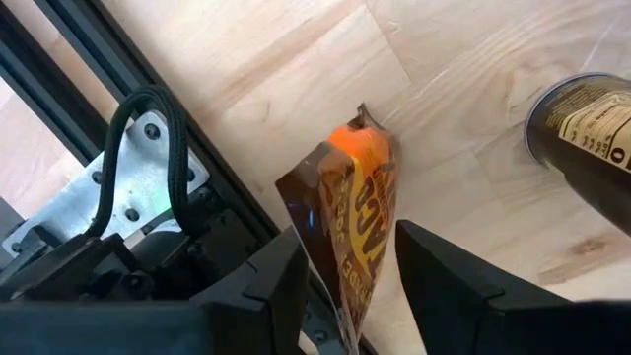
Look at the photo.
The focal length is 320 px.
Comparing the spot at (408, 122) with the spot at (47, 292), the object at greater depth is the spot at (408, 122).
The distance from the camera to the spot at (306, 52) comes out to 16.9cm.
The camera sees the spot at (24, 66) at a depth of 17.9cm.
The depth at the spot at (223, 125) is 19.5cm.
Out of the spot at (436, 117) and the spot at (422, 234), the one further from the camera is the spot at (436, 117).
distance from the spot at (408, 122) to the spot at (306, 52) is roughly 6.7cm
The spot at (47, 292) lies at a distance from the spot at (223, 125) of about 12.5cm.
